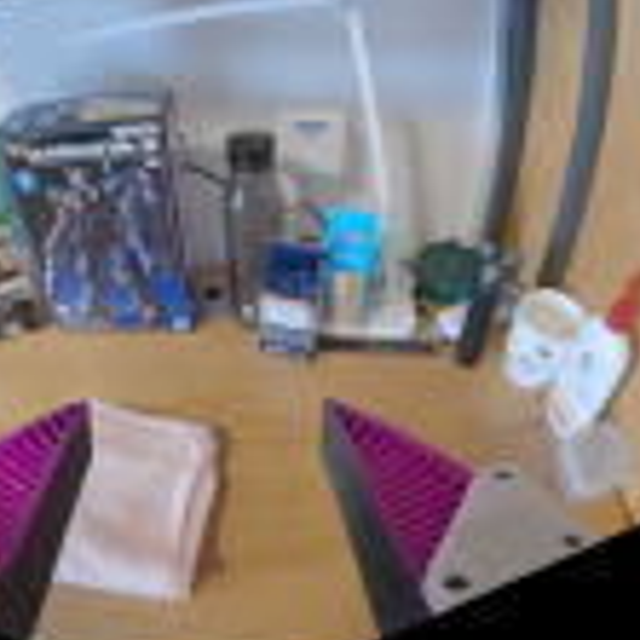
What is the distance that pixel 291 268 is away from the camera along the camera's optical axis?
23.14 inches

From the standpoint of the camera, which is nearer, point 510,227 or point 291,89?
point 291,89

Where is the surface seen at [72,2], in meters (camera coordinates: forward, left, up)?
(0.495, 0.305, 0.402)

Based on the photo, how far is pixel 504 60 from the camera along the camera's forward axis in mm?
607

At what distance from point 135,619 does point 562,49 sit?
0.767 metres

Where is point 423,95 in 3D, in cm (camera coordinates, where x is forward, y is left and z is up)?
(65.5, -16.0, 30.4)

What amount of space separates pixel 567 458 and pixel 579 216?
11.15 inches

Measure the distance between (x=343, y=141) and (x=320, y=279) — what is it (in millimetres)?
195

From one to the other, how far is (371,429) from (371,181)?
0.645m

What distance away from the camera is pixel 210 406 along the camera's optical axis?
578 millimetres

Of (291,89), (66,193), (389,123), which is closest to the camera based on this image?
(66,193)

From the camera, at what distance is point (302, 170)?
65.7cm

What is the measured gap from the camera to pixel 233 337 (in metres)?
0.667

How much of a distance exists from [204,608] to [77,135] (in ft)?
1.586

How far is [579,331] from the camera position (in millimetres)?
563

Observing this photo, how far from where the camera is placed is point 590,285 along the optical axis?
0.562 meters

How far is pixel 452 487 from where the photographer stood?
11.3cm

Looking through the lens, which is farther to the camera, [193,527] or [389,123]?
[389,123]

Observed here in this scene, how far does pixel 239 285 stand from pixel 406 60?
0.379 m

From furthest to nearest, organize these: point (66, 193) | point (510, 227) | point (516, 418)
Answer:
point (510, 227) → point (516, 418) → point (66, 193)

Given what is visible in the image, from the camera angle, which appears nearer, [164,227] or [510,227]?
[164,227]

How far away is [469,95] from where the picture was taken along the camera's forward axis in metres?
0.663

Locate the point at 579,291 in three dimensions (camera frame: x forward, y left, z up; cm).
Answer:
(58.9, -34.0, 1.7)
